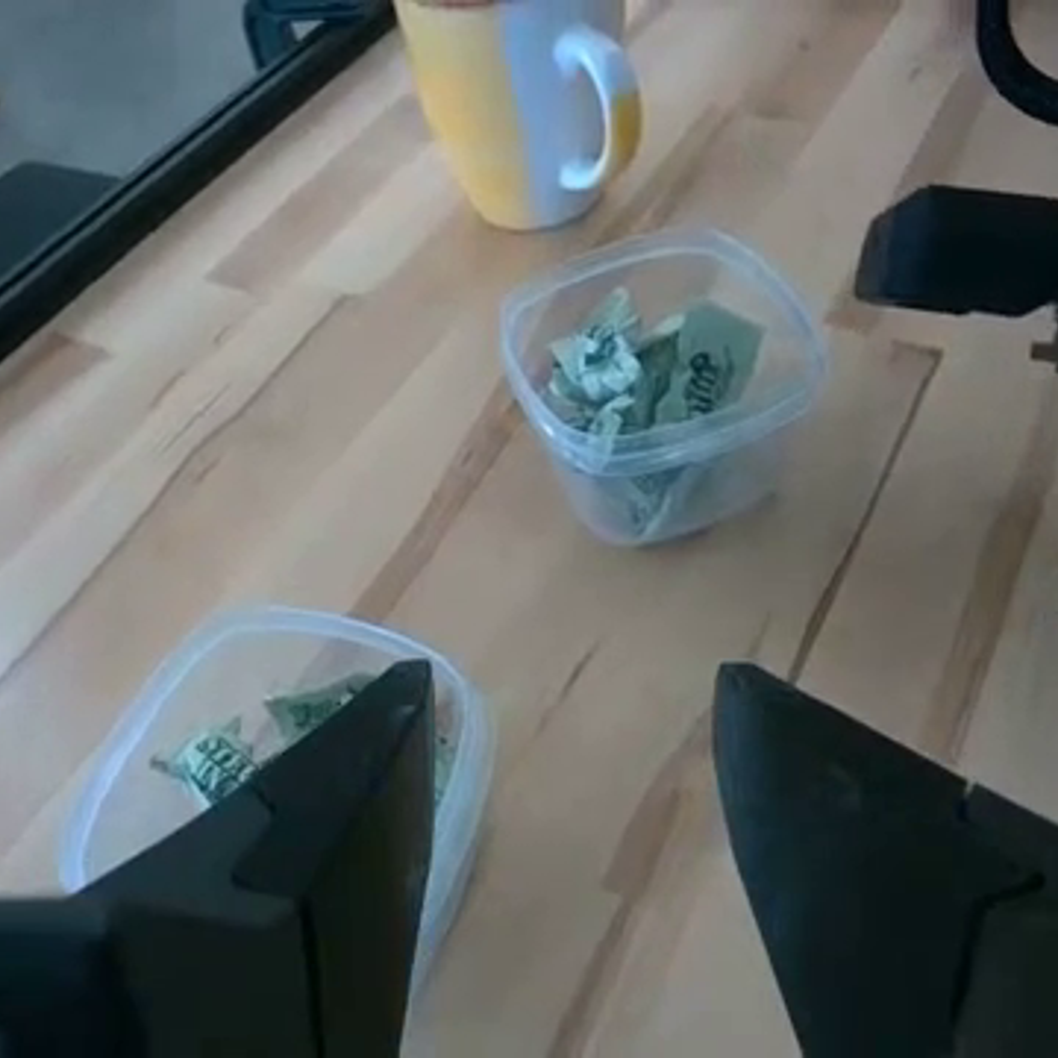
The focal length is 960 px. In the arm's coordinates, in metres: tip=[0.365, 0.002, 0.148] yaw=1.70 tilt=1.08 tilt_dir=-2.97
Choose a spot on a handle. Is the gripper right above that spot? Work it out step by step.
Handle: pixel (589, 54)
Spot straight below the gripper: (596, 1039)
Offset right in the picture ≈ 0.021 m
Offset up in the picture ≈ 0.288 m
Picture right, in the arm's axes = (cos(yaw), sin(yaw)) = (cos(1.70), sin(1.70)) = (-0.129, 0.992)
Picture up, in the arm's axes = (-sin(yaw), cos(yaw)) = (-0.992, -0.129)
Move = offset right * picture right + offset up * picture up = 0.021 * (-0.129, 0.992) + 0.288 * (-0.992, -0.129) = (-0.288, -0.016) m
Target = tip + move = (0.365, 0.002) + (-0.288, -0.016) = (0.077, -0.014) m
Distance to move = sqrt((-0.288)^2 + (-0.016)^2) = 0.288 m
Lined up (within 0.02 m)? 0.288 >= 0.02, so no
